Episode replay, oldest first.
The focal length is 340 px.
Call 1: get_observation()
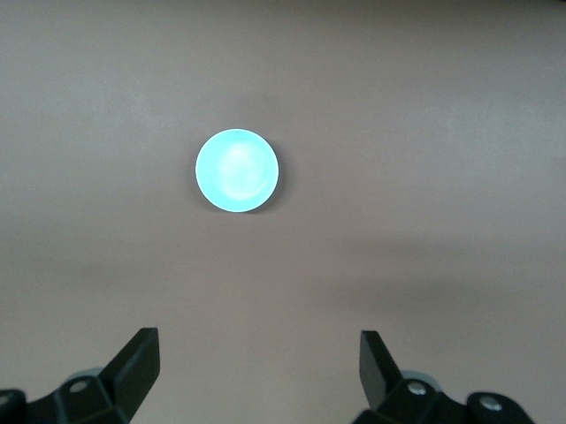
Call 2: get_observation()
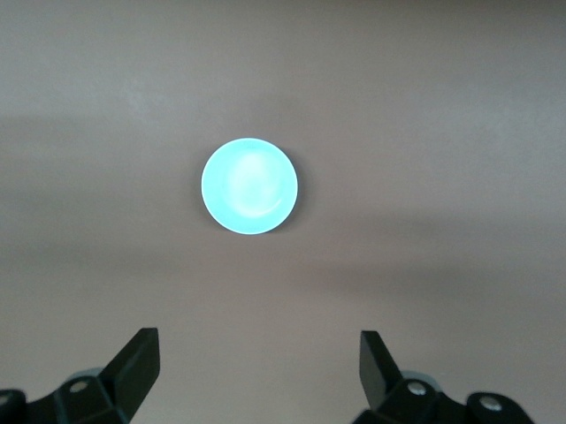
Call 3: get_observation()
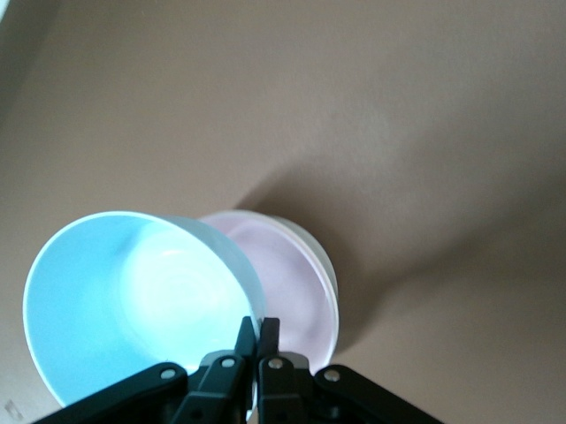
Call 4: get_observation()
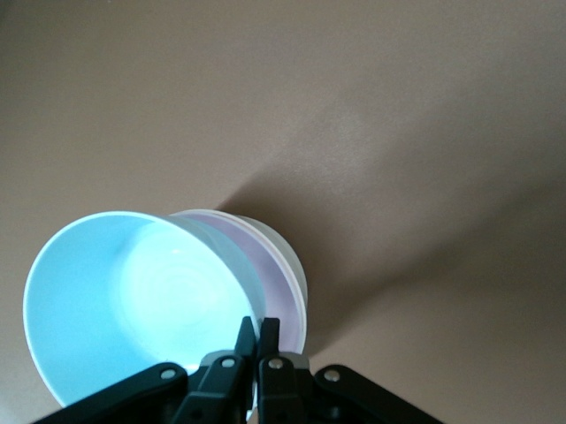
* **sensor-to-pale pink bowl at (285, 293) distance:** 0.21m
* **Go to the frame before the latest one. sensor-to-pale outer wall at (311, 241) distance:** 0.23m
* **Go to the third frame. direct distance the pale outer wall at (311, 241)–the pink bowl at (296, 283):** 0.03m
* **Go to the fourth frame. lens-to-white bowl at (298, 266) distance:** 0.22m
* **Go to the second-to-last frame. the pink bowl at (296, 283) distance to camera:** 0.23m
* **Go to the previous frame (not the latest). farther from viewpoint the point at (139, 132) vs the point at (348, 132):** the point at (139, 132)
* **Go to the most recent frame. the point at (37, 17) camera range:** 0.28m
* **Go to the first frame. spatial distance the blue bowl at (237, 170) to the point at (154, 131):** 0.14m
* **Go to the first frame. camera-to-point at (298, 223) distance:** 0.55m
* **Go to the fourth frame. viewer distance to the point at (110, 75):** 0.26m
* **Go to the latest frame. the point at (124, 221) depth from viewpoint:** 0.17m
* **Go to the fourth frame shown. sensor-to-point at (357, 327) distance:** 0.22m
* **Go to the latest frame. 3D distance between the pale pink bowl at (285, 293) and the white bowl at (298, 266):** 0.02m
